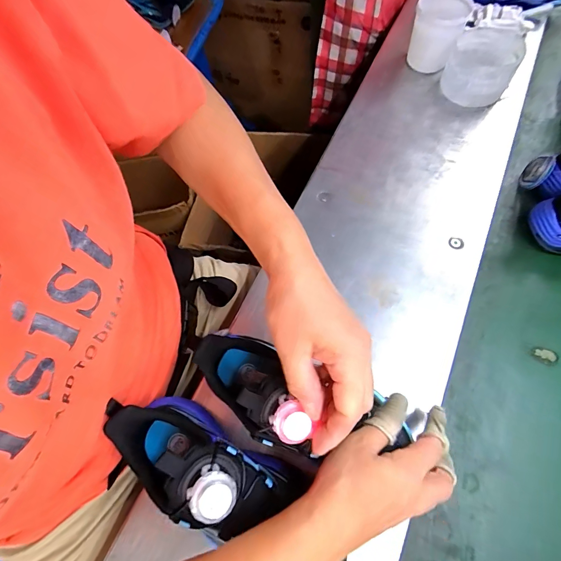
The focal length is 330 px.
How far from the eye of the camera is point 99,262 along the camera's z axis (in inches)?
7.64

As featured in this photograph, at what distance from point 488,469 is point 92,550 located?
16.18 inches

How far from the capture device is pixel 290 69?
3.526 ft

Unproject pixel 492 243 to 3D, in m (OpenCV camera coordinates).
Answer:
(0.275, -0.049, 0.428)

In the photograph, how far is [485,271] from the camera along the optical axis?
1.356 ft

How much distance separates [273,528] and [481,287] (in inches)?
13.81

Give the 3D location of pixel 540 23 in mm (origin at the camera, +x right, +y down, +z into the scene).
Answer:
(442, -437, 560)

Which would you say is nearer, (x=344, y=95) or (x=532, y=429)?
(x=532, y=429)

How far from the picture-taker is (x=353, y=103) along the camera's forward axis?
1.700 ft

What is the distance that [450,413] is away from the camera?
13.78 inches

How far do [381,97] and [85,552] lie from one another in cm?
70.3

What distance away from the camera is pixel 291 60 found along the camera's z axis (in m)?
1.051

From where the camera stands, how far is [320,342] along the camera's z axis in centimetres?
21.0

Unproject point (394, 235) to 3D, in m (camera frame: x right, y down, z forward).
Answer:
(0.144, -0.056, 0.417)

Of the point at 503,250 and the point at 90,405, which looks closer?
the point at 90,405

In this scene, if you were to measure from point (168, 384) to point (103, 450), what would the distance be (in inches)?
3.39

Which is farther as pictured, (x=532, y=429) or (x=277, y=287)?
(x=532, y=429)

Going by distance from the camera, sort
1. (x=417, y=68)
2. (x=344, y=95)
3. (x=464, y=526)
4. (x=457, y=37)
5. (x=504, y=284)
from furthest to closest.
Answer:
(x=344, y=95)
(x=417, y=68)
(x=457, y=37)
(x=504, y=284)
(x=464, y=526)

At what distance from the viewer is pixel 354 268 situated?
401 mm

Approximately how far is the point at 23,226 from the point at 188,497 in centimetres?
20.0

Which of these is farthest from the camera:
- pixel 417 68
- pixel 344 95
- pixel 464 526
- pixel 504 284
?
pixel 344 95

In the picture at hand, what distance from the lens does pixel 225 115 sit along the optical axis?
269mm

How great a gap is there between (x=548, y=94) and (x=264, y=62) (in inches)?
34.42
